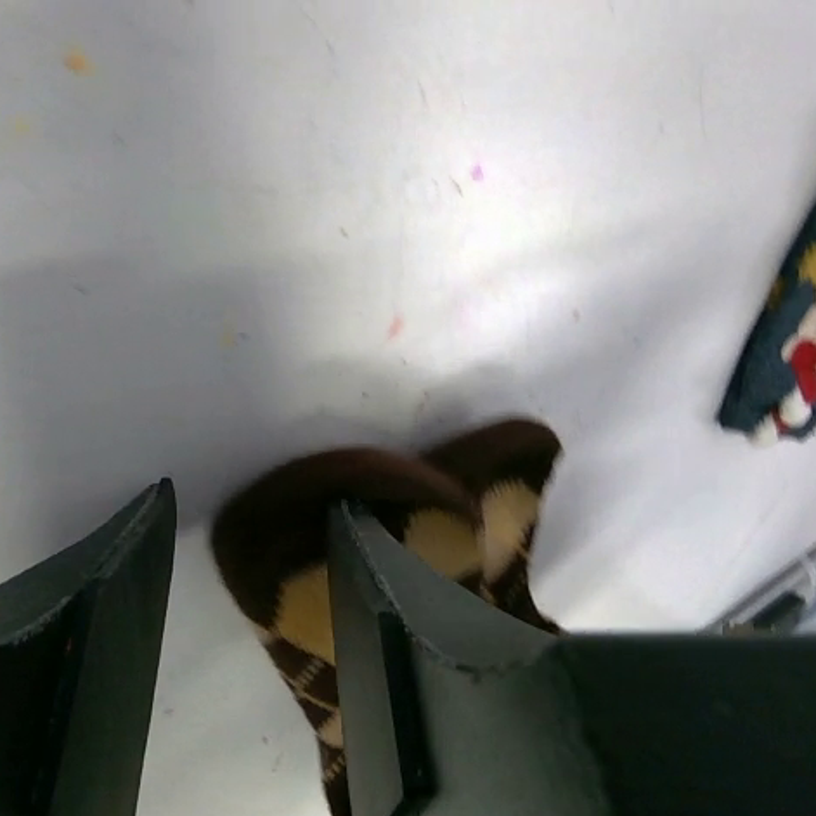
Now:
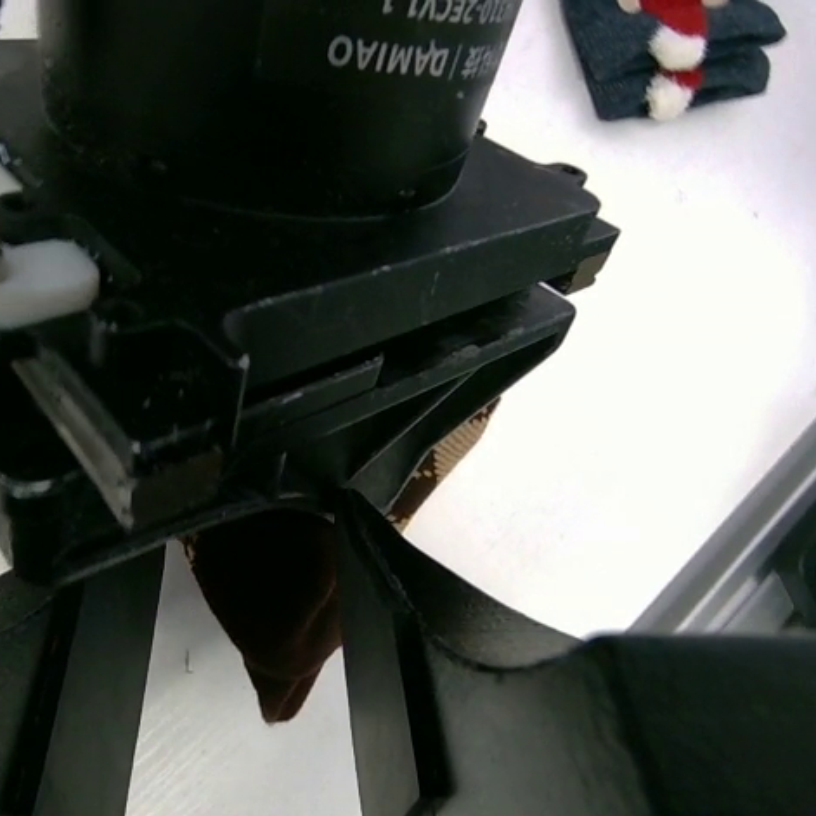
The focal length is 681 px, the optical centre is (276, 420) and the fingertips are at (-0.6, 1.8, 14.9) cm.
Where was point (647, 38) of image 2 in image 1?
[785, 392]
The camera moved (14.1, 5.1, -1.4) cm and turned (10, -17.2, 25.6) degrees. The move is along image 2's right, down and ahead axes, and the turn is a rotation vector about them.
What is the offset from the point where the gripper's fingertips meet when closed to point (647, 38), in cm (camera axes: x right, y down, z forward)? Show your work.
Match in image 1: (785, 392)
Lens distortion: small
With the camera's turn undone = (785, 392) rotated by (-10, 17.2, -25.6) degrees = (1118, 178)
Shift in x = 1118 - 647 = 471 px
Pixels from centre = 1118 - 276 = 842 px
Depth = (focal length * move right - pixels from centre * move ahead) / shift = (681 * 14.1 - 842 * (-1.4)) / 471 = (9602.1 - (-1178.8)) / 471 = 10780.9 / 471 = 22.9 cm
Right of the camera: about 12.7 cm
Down from the camera: about -13.0 cm
From the fingertips = (right, down, depth) - fingertips = (12.7, -13.0, 22.9) - (-0.6, 1.8, 14.9) = (13.3, -14.8, 8.0) cm
Between the fingers? no
